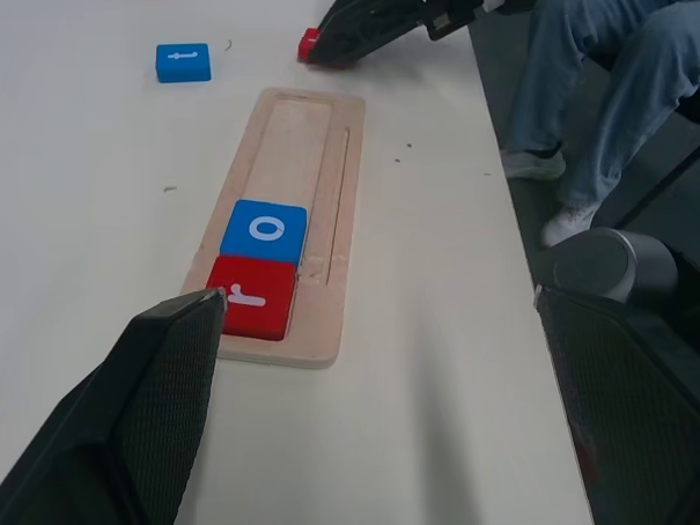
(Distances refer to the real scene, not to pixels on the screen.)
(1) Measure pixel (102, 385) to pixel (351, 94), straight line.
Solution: ~9.5 inches
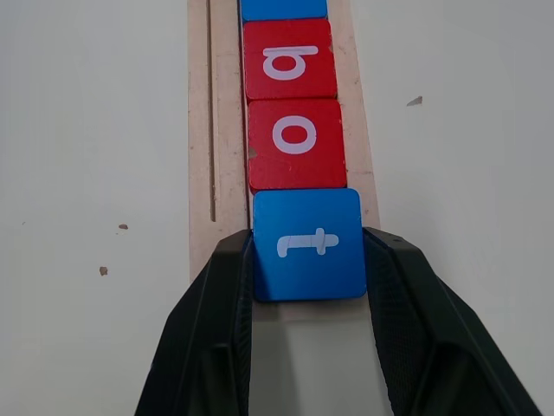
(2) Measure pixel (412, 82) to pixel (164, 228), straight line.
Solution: ~4.4 inches
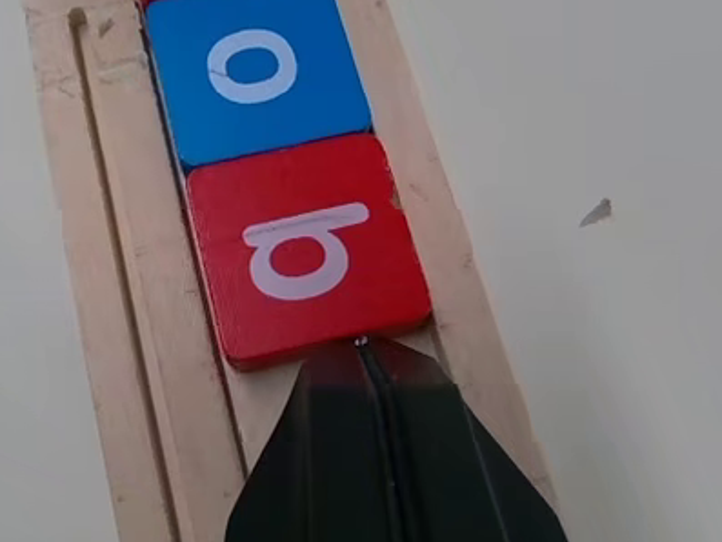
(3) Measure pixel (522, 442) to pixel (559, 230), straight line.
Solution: ~1.6 inches
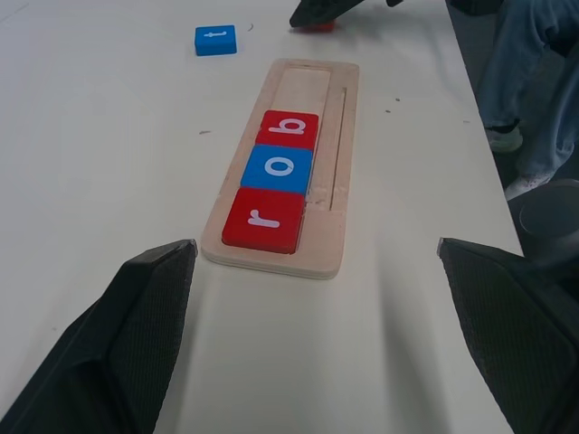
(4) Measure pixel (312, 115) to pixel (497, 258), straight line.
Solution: ~5.6 inches
